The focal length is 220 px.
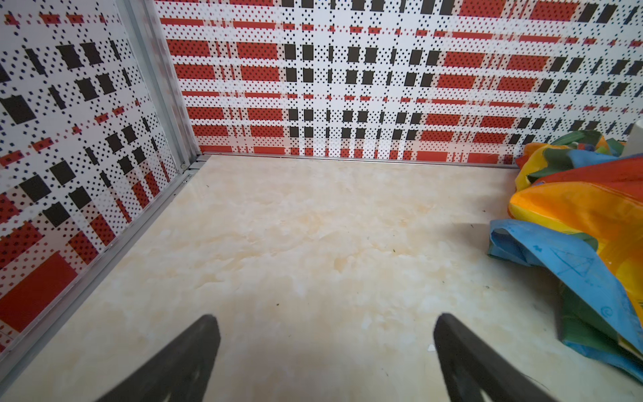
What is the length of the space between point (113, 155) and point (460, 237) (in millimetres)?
503

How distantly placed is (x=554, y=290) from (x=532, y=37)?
0.388 m

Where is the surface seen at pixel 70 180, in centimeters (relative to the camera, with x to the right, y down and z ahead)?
(-31.3, -2.1, 27.6)

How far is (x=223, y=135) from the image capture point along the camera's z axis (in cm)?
47.6

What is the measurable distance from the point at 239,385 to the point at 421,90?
48.5 centimetres

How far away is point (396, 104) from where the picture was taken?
0.447m

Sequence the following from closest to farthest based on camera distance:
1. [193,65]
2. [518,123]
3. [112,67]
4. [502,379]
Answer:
[502,379], [112,67], [193,65], [518,123]

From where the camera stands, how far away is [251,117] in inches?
17.99

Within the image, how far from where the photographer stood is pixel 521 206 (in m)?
0.276

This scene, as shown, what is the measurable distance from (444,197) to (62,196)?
516 mm

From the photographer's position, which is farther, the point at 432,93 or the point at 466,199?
the point at 432,93

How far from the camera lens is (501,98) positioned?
17.30 inches

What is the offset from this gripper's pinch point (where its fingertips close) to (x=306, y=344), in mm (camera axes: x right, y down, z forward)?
(-16, 66, 99)

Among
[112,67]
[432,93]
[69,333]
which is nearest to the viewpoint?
[69,333]

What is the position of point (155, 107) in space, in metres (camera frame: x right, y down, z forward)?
(-0.304, -0.153, 0.401)

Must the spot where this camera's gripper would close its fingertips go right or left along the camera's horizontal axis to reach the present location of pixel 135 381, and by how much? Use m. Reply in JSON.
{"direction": "left", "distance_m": 0.051}

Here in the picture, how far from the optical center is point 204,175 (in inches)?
15.40

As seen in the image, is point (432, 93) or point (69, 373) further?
point (432, 93)

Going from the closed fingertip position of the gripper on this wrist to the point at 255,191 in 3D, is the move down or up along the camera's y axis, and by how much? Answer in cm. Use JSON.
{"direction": "up", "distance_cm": 6.2}

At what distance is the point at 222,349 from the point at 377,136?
435 mm

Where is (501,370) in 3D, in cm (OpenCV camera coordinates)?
(4.9, 4.5, 6.3)

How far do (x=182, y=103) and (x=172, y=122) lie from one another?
0.129 ft

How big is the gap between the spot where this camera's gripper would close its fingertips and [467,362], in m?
0.051

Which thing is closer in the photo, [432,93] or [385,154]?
[432,93]

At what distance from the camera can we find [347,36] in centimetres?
37.9

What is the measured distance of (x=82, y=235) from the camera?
293mm

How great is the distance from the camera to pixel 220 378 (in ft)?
0.568
